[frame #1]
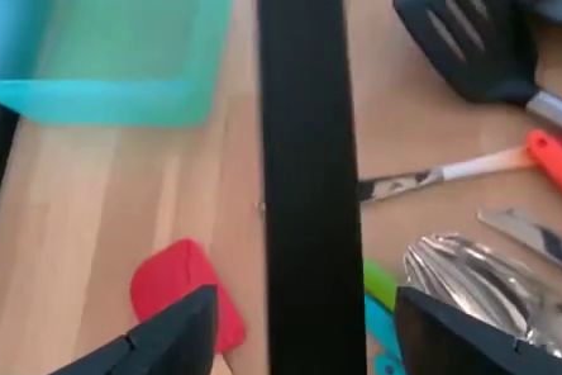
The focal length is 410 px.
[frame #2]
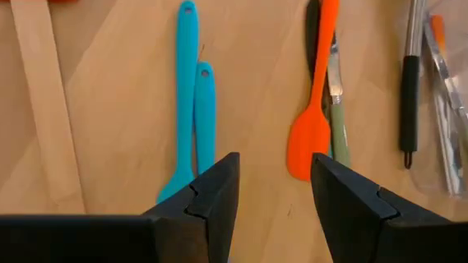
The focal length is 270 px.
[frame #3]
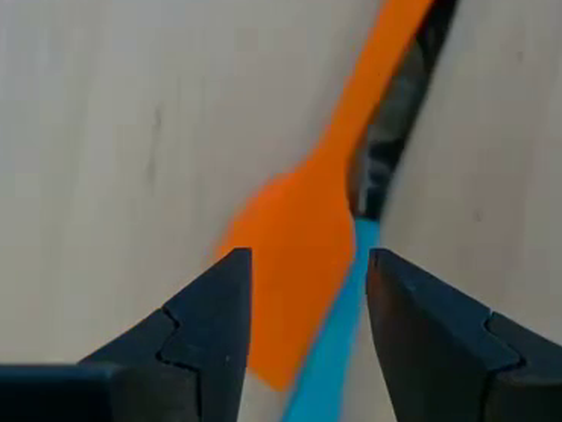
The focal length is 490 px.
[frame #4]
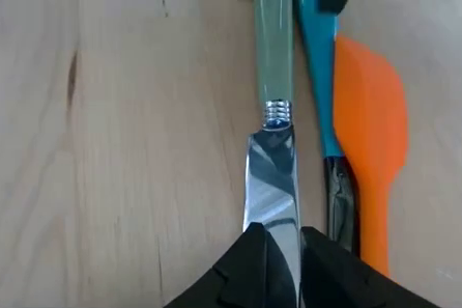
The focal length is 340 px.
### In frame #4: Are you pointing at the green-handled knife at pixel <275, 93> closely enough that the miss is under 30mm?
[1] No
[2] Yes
1

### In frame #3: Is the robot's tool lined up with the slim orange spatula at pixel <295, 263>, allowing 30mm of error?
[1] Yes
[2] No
1

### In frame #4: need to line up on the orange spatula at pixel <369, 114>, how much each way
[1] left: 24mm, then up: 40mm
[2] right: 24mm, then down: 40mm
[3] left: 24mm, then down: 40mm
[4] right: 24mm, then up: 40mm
4

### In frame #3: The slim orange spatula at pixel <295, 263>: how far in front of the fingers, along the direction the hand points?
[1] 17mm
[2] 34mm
2

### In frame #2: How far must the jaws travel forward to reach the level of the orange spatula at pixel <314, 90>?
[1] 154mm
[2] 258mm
1

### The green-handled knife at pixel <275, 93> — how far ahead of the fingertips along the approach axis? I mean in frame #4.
6mm.

